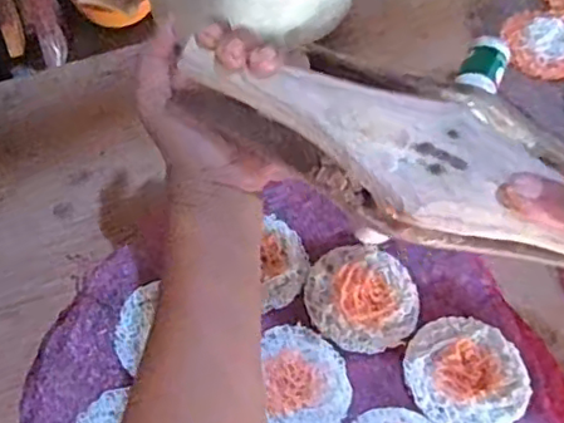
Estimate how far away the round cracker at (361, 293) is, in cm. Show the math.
Endpoints: (302, 300), (419, 300)
Physical size ≈ 8.5 cm
Size in pixels = 419 - 302 = 117 px
Focal length ≈ 720 px
Depth = focal length × physical size / size in pixels = 720 × 8.5 / 117 = 52.3 cm
